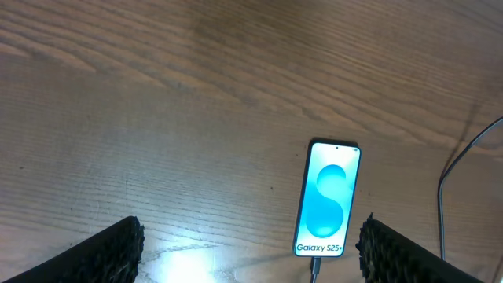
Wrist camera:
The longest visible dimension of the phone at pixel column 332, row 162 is 0.160 m.
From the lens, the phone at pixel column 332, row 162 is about 0.336 m away.
